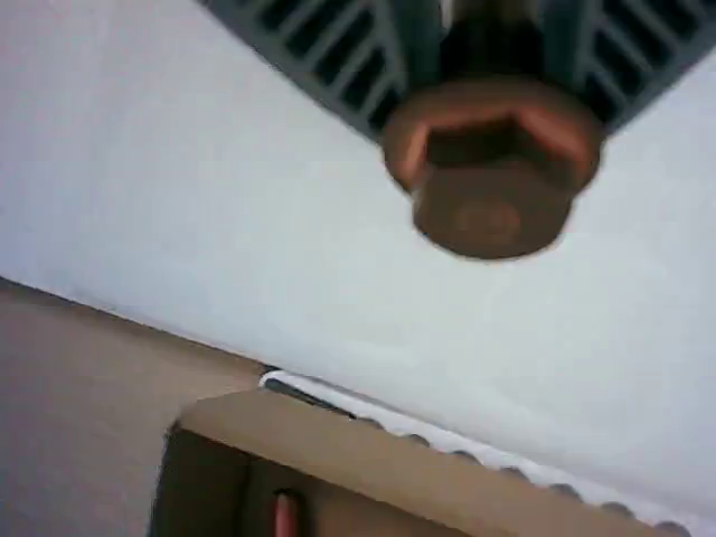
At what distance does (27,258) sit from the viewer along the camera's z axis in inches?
9.64

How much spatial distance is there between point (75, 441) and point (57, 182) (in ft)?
0.417

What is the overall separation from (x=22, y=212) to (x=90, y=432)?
0.112 m

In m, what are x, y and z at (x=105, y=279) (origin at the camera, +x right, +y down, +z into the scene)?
(-0.120, 0.009, 0.256)

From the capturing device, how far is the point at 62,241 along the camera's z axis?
9.81 inches

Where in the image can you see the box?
(335,465)

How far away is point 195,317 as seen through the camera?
10.57 inches

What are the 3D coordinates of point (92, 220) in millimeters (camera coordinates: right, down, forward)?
(-125, -20, 253)

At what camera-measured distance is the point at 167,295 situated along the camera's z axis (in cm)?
26.4

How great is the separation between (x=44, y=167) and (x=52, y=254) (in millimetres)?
42

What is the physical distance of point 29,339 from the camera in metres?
0.246

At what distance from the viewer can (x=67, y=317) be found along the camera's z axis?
0.250 m

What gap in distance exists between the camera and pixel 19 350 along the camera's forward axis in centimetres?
24.5

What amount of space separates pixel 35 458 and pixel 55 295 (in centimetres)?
8.0

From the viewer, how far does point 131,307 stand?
260 millimetres
